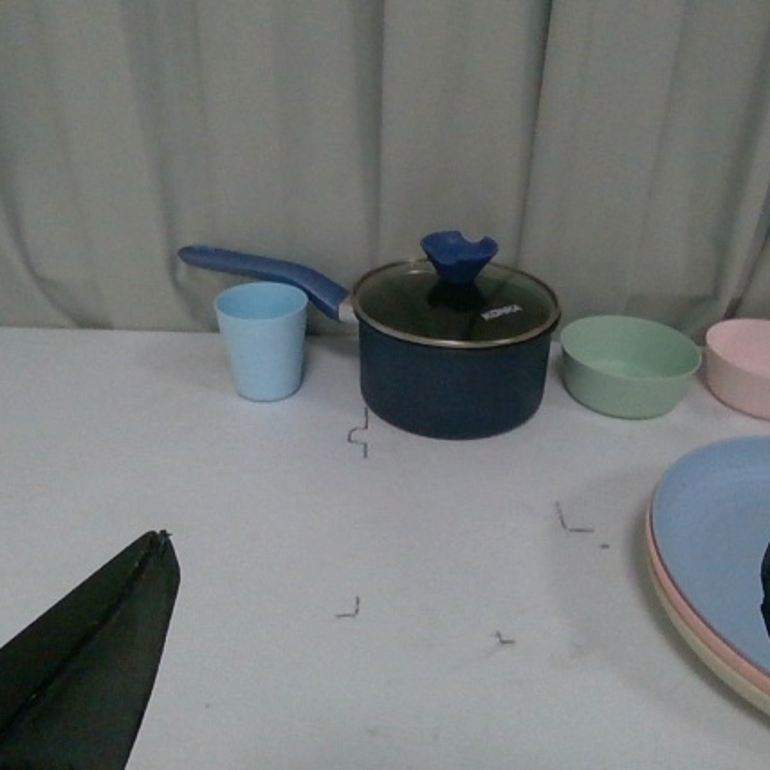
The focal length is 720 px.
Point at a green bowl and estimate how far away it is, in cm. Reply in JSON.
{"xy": [651, 359], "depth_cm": 65.8}
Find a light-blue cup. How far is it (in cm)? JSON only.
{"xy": [258, 314], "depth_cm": 63.1}
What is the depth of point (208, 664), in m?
0.391
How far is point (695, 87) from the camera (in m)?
0.572
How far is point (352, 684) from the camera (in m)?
0.381
